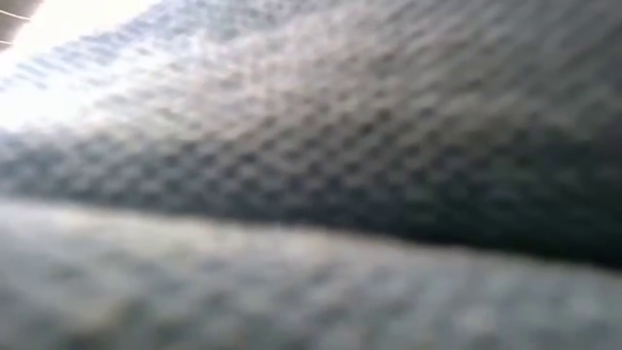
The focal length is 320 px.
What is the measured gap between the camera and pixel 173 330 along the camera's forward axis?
0.034 m

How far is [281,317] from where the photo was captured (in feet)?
0.110

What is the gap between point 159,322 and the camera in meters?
0.034

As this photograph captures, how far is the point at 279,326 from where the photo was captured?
0.111ft

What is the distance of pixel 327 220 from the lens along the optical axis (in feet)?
0.203

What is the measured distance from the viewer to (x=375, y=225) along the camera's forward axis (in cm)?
6.1

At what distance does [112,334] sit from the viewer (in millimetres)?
35

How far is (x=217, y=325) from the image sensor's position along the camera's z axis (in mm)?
34
